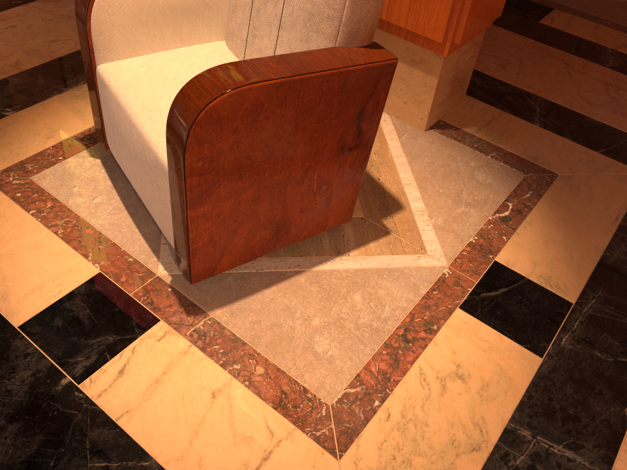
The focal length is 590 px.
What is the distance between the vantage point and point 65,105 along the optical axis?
2.11 metres

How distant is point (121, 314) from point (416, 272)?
2.65ft

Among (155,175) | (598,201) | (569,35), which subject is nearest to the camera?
(155,175)

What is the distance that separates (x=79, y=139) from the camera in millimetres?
1975

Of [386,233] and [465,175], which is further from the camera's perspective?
[465,175]

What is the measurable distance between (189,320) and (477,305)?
0.77 metres

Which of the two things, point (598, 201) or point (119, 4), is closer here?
point (119, 4)

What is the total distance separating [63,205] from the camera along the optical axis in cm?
175

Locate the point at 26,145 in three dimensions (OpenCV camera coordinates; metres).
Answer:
(-0.94, -0.30, 1.93)

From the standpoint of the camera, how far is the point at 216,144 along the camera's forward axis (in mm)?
1265

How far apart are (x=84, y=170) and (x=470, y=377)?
130cm

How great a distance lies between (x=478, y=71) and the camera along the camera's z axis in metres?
2.59

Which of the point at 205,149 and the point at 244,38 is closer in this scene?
the point at 205,149

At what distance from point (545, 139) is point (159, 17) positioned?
1478mm

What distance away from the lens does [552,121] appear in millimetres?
2352

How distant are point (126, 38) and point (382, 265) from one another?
97cm

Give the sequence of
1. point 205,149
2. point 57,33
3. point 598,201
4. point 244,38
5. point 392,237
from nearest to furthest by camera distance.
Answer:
1. point 205,149
2. point 244,38
3. point 392,237
4. point 598,201
5. point 57,33

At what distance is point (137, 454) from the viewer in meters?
1.26

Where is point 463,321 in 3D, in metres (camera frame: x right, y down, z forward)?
(0.40, 0.23, 1.59)

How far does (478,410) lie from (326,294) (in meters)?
0.48

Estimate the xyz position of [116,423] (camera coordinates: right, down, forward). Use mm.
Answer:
(-426, 407, 1300)

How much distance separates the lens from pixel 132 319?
1492 mm

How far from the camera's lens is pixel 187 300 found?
155cm
